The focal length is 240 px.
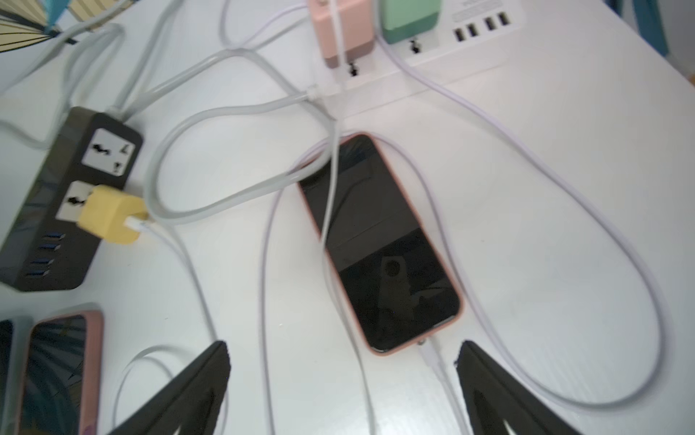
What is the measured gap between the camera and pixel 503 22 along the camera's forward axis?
0.18 m

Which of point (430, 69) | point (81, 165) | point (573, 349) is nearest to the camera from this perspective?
point (573, 349)

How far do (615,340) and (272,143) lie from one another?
0.28 metres

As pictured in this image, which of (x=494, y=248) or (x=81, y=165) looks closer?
(x=494, y=248)

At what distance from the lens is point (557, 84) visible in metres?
0.19

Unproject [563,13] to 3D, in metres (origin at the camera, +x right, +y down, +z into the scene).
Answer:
(0.184, -0.155, 0.202)

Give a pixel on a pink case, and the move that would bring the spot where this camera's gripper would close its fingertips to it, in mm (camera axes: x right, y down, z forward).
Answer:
(380, 244), offset (28, -30, 86)

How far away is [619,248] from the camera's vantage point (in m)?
0.16

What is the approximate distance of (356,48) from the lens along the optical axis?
18.0 centimetres

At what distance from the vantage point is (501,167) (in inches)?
7.32

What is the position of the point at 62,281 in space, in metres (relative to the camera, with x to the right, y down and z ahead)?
(-0.258, 0.058, 0.225)

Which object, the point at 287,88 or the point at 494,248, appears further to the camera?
the point at 287,88

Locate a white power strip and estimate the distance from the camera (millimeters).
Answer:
[469, 33], 187 millimeters

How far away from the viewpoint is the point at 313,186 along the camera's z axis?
201 millimetres

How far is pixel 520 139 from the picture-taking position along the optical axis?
0.19 metres

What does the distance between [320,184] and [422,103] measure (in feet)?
0.36

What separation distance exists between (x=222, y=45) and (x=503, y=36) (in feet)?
0.91

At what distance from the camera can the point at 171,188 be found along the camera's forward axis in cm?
24.4

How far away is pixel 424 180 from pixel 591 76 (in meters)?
0.15

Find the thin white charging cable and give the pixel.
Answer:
(432,355)
